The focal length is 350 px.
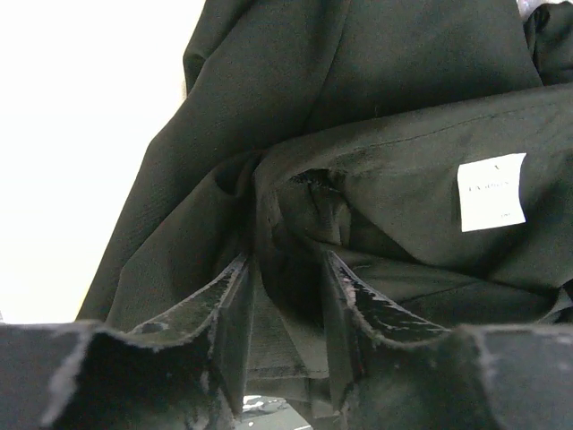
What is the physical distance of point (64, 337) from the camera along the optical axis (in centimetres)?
3.3

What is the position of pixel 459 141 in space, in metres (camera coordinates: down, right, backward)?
(-0.029, 0.066, -0.137)

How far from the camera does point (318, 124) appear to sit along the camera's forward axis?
5.60 inches

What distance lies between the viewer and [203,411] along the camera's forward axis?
0.07 metres

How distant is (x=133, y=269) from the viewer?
13.1 cm

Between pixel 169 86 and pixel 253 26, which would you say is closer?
pixel 253 26

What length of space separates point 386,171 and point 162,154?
0.09 meters

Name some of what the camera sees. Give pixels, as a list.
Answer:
- shirt (403, 107)

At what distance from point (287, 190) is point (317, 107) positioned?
1.39 inches

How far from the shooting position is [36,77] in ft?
0.46

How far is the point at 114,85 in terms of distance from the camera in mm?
150

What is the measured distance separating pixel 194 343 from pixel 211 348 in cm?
1.3

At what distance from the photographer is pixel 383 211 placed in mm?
147

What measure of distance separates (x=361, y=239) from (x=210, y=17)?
0.360 feet

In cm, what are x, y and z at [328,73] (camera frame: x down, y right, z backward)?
(-5.5, 1.4, -13.6)

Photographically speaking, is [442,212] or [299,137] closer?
[299,137]

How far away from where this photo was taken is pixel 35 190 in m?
0.15
